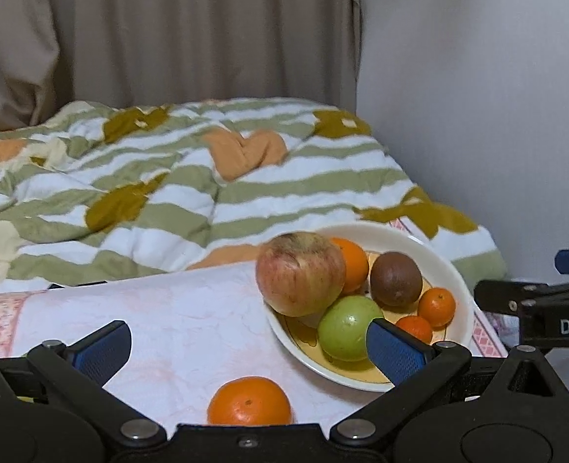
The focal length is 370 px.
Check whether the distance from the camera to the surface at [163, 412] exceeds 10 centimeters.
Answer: Yes
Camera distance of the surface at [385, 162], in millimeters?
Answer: 921 millimeters
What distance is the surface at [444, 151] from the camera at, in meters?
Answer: 0.959 meters
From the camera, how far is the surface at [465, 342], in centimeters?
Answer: 28.1 centimeters
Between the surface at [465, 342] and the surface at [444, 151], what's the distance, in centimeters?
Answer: 80.7 centimeters
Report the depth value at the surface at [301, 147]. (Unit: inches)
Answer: 38.4 inches
